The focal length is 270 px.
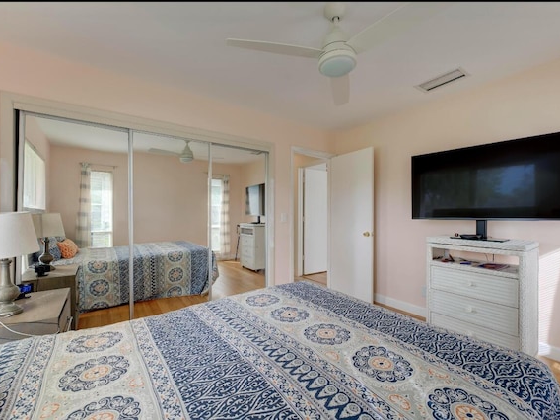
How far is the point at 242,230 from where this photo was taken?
10.3 feet

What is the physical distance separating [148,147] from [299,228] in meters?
2.78

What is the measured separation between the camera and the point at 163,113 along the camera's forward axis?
251 centimetres

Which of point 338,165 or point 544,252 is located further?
point 338,165

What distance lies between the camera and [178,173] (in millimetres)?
2729

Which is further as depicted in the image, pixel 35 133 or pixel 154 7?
pixel 35 133

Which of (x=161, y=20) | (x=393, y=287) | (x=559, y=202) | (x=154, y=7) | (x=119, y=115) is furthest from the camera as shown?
(x=393, y=287)

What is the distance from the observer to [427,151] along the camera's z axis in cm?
280

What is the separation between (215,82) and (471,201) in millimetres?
2459

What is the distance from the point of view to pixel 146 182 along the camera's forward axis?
2.54 meters

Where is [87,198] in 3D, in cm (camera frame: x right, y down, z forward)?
(-160, -9, 229)

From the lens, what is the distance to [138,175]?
2484 millimetres

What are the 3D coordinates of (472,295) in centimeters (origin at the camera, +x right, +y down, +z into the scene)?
(150, 67, 207)

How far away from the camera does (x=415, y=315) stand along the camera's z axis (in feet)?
9.44

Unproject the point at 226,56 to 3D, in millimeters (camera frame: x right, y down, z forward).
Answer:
(-391, -1120, 1991)

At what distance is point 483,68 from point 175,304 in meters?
3.40

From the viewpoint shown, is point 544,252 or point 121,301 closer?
point 544,252

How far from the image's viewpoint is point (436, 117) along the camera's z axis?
273cm

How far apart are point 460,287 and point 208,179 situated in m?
2.50

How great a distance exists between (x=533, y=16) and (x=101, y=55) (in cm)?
248

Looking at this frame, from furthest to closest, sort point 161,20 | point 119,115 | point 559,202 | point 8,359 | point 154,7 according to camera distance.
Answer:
point 119,115
point 559,202
point 8,359
point 161,20
point 154,7

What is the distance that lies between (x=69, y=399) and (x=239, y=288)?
2214 mm

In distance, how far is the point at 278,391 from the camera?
0.89 metres
